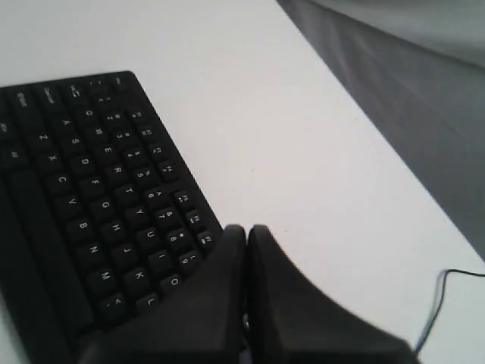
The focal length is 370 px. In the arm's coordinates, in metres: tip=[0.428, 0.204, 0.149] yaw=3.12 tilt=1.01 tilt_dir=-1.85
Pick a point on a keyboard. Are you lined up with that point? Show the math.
Keyboard: pixel (108, 221)
Going straight down, the gripper lands at: (142, 350)
Offset right in the picture ~ -0.040 m
Offset up in the picture ~ 0.075 m
Picture right, in the arm's axes = (cos(yaw), sin(yaw)) = (cos(3.12), sin(3.12)) = (-1.000, 0.022)
Picture up, in the arm's axes = (-sin(yaw), cos(yaw)) = (-0.022, -1.000)
Move = offset right * picture right + offset up * picture up = -0.040 * (-1.000, 0.022) + 0.075 * (-0.022, -1.000) = (0.038, -0.076) m
Goal = tip + move = (0.428, 0.204) + (0.038, -0.076) = (0.466, 0.128) m
Length of the move = sqrt(0.038**2 + (-0.076)**2) = 0.085 m
Lined up (within 0.02 m)? 0.085 >= 0.02, so no
